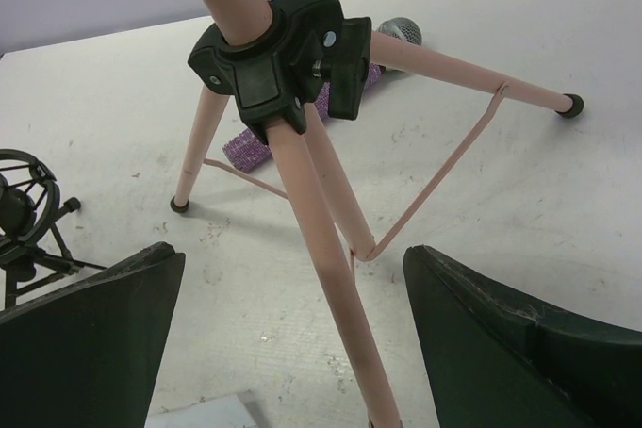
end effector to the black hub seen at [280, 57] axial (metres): 0.043
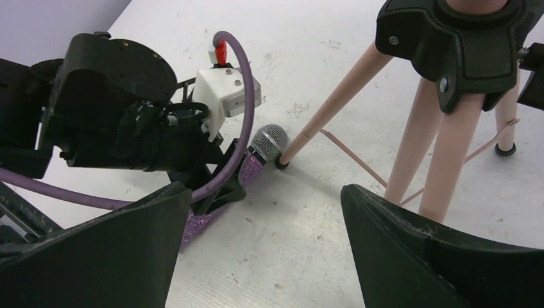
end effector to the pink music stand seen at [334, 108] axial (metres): 0.075
